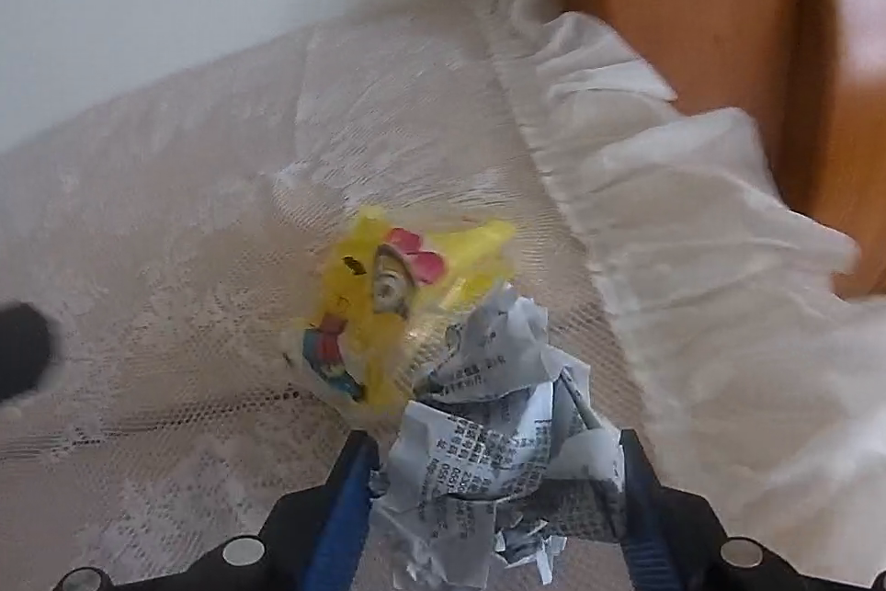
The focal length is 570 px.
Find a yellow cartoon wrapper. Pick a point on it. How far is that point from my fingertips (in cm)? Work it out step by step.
Where the fingertips would meet: at (494, 460), depth ≈ 12.9 cm
Yellow cartoon wrapper: at (397, 285), depth ≈ 15.3 cm
Ahead = object depth - fingertip depth = 15.3 - 12.9 = 2.4 cm
Right of the fingertips ≈ -2.6 cm
Down from the fingertips ≈ -4.2 cm
Total distance = sqrt(ahead^2 + right^2 + down^2) = sqrt(2.4^2 + (-2.6)^2 + (-4.2)^2) = 5.5 cm
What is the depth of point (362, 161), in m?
0.243
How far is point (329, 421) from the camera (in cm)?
16.8
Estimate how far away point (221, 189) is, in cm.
24.4
